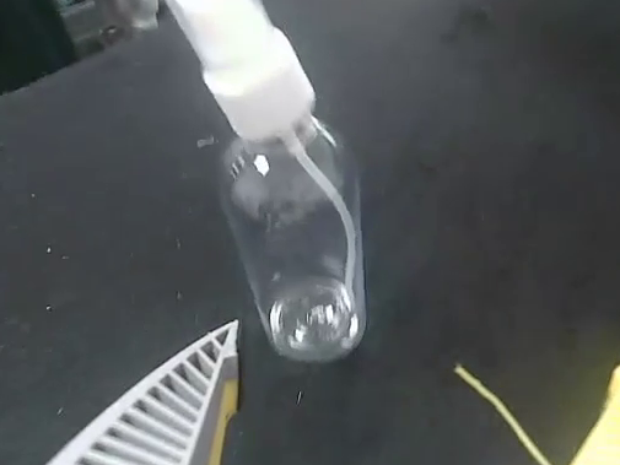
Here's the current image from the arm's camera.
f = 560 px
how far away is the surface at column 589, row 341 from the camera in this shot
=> Roughly 8.3 inches.
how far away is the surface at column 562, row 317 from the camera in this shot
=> Roughly 8.6 inches.
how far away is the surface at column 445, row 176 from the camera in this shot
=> Roughly 10.8 inches.
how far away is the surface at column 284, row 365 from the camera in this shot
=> Roughly 8.5 inches.
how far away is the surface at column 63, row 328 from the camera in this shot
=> Roughly 9.5 inches.
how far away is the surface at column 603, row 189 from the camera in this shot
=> Roughly 10.1 inches.
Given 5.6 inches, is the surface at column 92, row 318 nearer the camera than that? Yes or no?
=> No.
